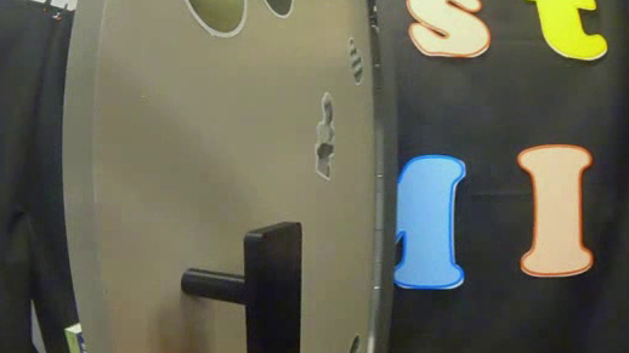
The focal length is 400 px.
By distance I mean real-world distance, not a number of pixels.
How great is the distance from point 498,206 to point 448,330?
1.056ft

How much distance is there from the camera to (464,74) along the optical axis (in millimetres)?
800

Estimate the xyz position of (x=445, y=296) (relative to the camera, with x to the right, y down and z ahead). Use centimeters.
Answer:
(28.2, 28.3, 77.7)

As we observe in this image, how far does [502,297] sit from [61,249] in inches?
46.13

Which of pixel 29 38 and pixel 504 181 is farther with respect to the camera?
pixel 29 38

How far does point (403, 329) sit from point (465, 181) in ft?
1.274

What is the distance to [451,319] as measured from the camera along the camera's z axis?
768 millimetres

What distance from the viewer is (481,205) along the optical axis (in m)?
0.772

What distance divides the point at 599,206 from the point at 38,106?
5.368ft

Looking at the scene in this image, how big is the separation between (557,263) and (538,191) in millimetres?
179

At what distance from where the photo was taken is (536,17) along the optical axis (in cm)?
75.1

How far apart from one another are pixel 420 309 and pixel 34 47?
1590mm

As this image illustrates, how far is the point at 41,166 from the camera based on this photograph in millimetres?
1052

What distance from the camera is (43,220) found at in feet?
3.358

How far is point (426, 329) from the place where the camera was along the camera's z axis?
30.73 inches

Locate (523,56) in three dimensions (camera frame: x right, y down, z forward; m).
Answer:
(0.461, -0.318, 0.760)

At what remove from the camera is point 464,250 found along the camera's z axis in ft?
2.539

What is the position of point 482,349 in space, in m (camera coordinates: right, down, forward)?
(0.380, 0.421, 0.741)

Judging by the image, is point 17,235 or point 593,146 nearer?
point 593,146

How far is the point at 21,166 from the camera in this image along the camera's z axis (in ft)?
3.466

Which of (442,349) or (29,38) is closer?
(442,349)
